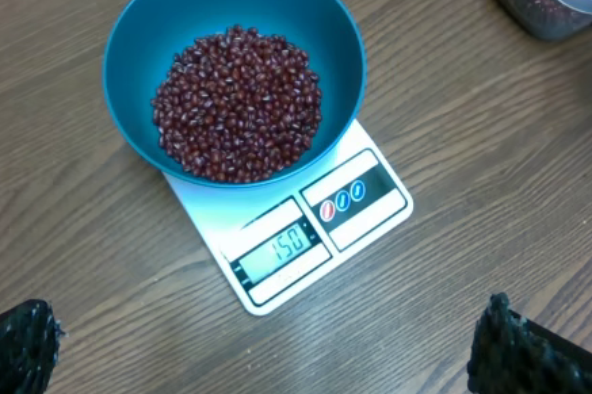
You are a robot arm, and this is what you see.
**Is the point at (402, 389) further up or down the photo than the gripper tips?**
Down.

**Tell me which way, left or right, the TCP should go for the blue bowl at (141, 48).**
left

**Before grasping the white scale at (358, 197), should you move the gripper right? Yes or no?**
Yes.

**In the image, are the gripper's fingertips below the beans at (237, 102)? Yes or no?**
Yes.

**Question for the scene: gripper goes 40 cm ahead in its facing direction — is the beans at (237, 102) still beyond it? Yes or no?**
No.

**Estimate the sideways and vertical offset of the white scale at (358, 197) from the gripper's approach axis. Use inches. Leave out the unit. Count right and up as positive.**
(2.6, -3.8)

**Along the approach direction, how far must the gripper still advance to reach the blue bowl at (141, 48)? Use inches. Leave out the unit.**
9.8

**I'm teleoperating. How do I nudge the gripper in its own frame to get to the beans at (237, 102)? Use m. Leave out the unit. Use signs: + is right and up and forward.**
(-0.025, -0.024, 0.239)

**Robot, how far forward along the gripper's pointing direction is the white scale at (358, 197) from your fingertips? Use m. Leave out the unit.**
0.226

